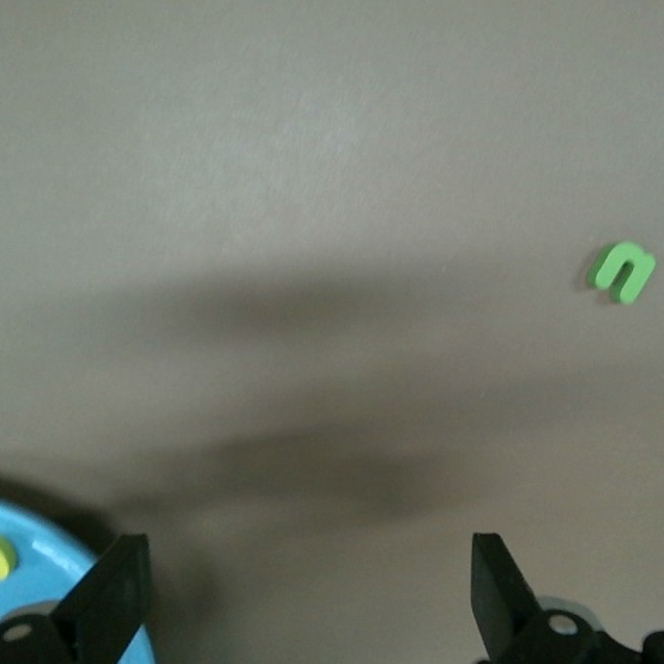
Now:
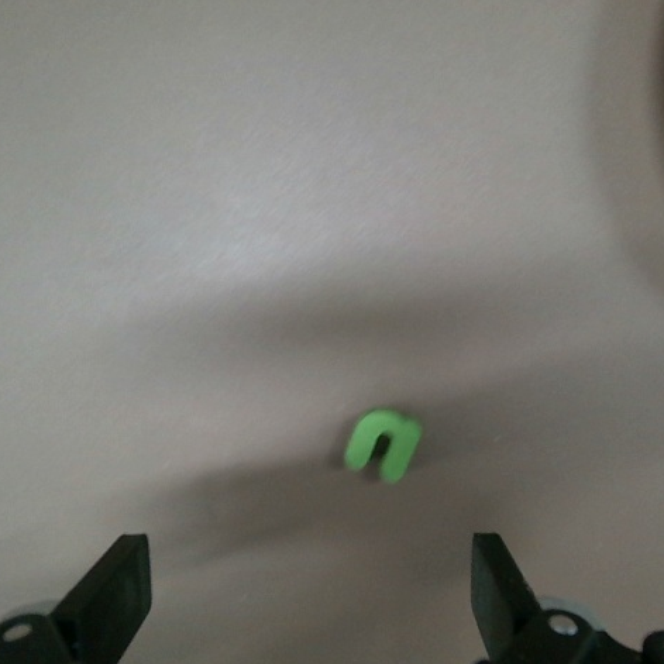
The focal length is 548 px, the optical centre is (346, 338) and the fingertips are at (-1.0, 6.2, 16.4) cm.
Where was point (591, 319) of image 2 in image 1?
out of view
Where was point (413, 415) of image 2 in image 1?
[645, 252]
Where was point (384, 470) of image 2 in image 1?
[621, 292]
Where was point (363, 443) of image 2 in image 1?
[609, 268]
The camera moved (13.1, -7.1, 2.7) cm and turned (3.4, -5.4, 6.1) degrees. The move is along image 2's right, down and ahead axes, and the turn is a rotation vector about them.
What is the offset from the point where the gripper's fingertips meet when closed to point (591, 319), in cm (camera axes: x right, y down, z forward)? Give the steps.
Same point in image 1: out of view, so can't triangulate
Depth by eye ~ 20.7 cm
Right of the camera = (x - centre x) * depth / focal length = (591 - 346) * 20.7 / 548 = 9.3 cm
Down from the camera = (y - centre y) * depth / focal length = (319 - 338) * 20.7 / 548 = -0.7 cm
Offset = (right, down, depth) - fingertips = (9.3, -0.7, 20.7) - (-1.0, 6.2, 16.4) = (10.3, -6.9, 4.3) cm
Between the fingers? no
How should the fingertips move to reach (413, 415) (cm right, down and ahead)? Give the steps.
Same point in image 1: (645, 252)
Lens distortion: small
With the camera's turn undone = (645, 252) rotated by (-3.4, 5.4, -6.1) degrees = (703, 246)
Disparity in x = 703 - 413 = 290 px
Pixels from centre = 703 - 346 = 357 px
Depth = (focal length * move right - pixels from centre * move ahead) / disparity = (548 * 13.1 - 357 * 2.7) / 290 = (7178.8 - 963.9) / 290 = 6214.9 / 290 = 21.4 cm
Right of the camera = (x - centre x) * depth / focal length = (413 - 346) * 21.4 / 548 = 2.6 cm
Down from the camera = (y - centre y) * depth / focal length = (415 - 338) * 21.4 / 548 = 3.0 cm
Offset = (right, down, depth) - fingertips = (2.6, 3.0, 21.4) - (-1.0, 6.2, 16.4) = (3.6, -3.2, 5.0) cm
Between the fingers? no
